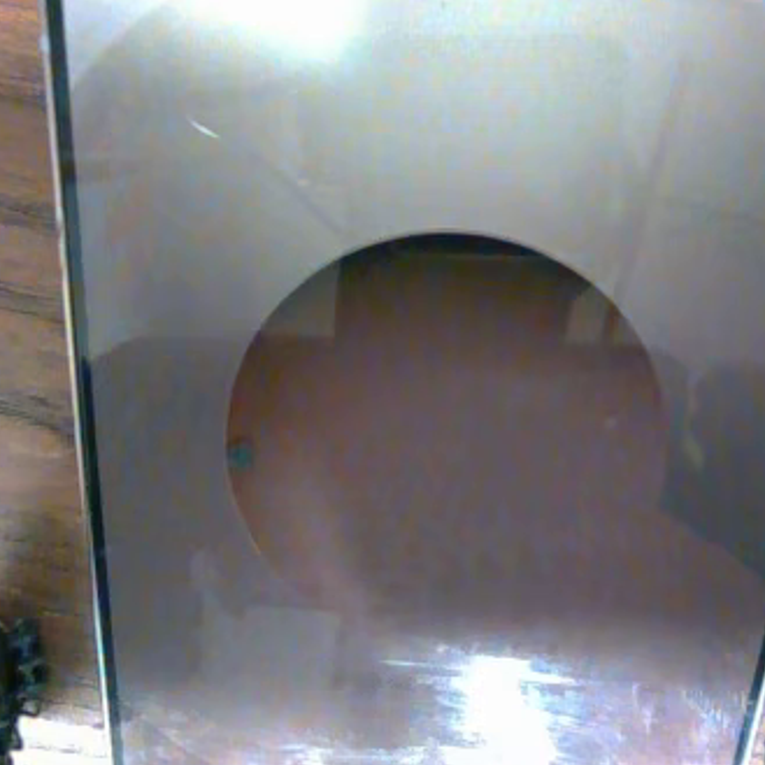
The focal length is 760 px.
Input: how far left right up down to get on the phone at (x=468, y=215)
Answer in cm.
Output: right by 0.6 cm, then up by 5.7 cm
